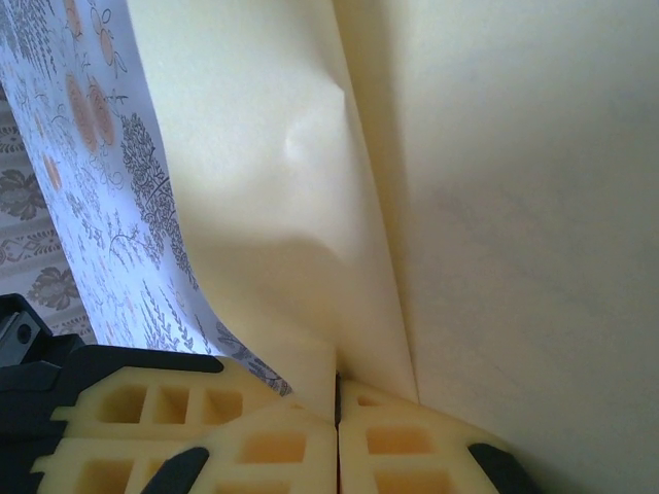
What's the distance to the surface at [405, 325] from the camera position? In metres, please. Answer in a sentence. The range from the camera to the surface at [405, 325] is 0.073 m.
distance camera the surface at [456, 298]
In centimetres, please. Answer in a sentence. In this image, the depth of the surface at [456, 298] is roughly 6.2 cm.
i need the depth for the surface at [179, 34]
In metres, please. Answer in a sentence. Along the camera's viewing axis, the surface at [179, 34] is 0.067 m out.
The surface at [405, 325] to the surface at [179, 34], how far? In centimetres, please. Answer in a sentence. The surface at [179, 34] lies at a distance from the surface at [405, 325] of about 6.4 cm.
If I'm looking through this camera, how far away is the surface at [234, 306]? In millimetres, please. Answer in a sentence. The surface at [234, 306] appears at a camera distance of 81 mm.
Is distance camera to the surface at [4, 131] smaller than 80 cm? Yes.
